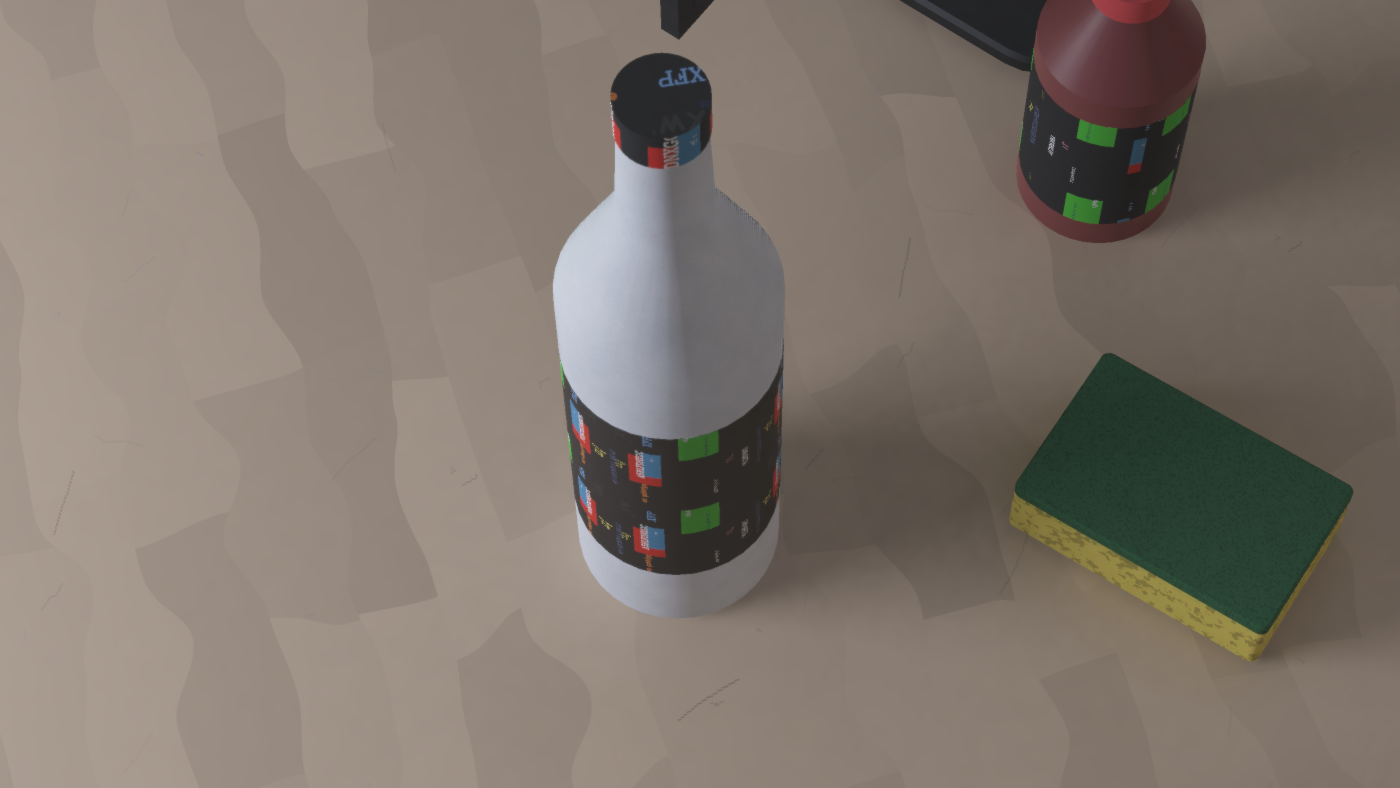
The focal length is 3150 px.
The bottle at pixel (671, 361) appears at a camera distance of 100.6 cm.
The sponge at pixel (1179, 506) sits 116.2 cm from the camera.
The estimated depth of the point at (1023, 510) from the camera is 117.6 cm.
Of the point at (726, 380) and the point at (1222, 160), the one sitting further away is the point at (1222, 160).
